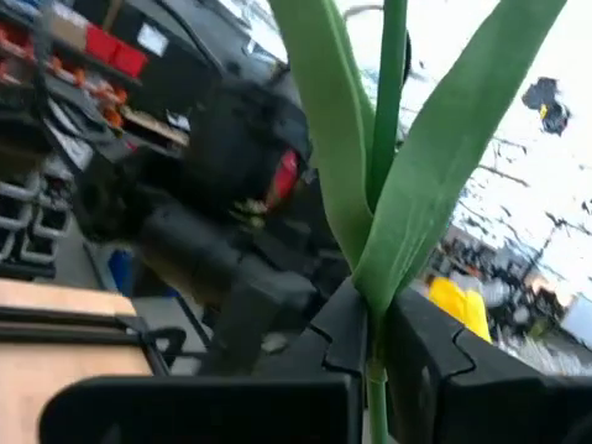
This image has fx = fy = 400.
From the camera's viewpoint, the farther of the spot at 137,128 and the spot at 219,85 is the spot at 137,128.
Measured from the camera, the spot at 434,182 is 7.8 cm away.
The Euclidean distance from the spot at 219,85 to the spot at 137,128 measures 439.4 cm.
Depth comparison of the spot at 90,286 and the spot at 38,390: the farther is the spot at 90,286.
Seen from the camera, the spot at 45,205 lies at a depth of 210.2 cm.
The real-world distance between the spot at 90,286 and the spot at 45,205 is approximately 59.1 cm.
